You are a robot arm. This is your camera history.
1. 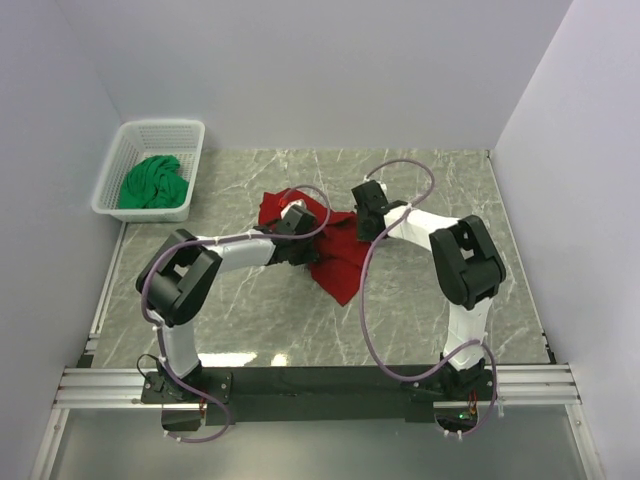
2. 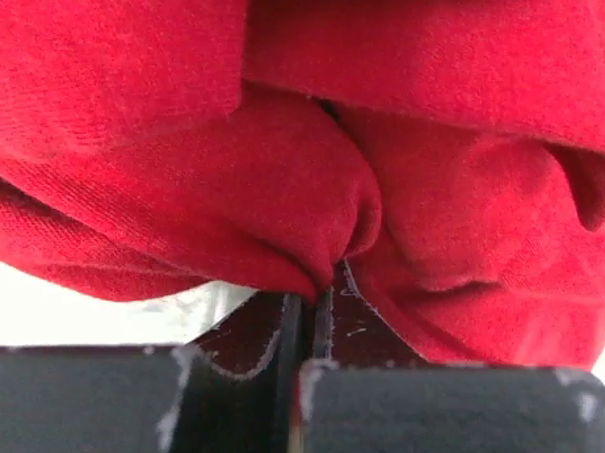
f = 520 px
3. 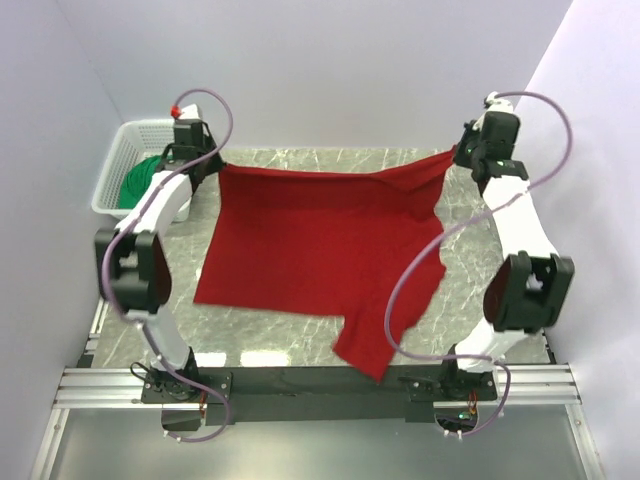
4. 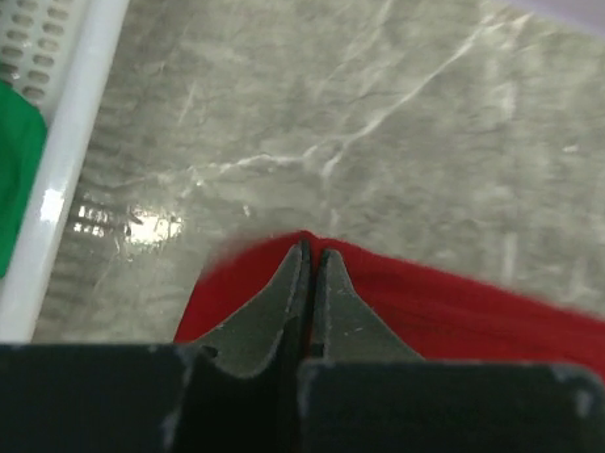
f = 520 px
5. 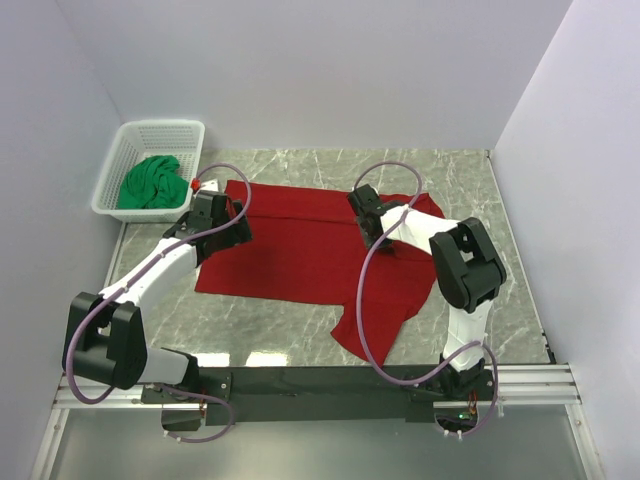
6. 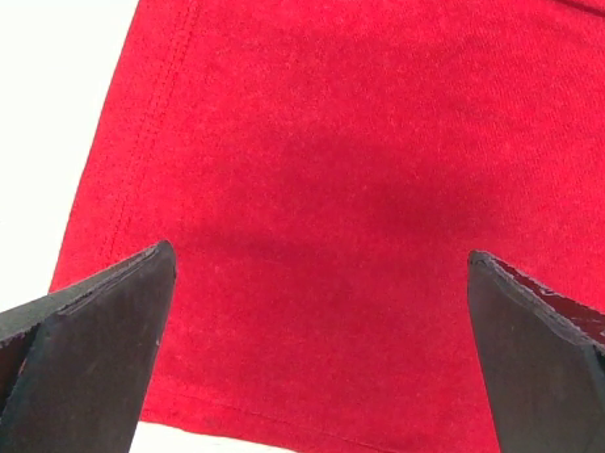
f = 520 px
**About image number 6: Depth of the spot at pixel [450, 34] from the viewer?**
The camera is 23.0 centimetres from the spot at pixel [450, 34].

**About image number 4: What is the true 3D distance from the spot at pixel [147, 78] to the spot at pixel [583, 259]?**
Around 32.7 centimetres, point to point.

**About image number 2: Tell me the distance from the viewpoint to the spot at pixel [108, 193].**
Looks like 9.6 centimetres.

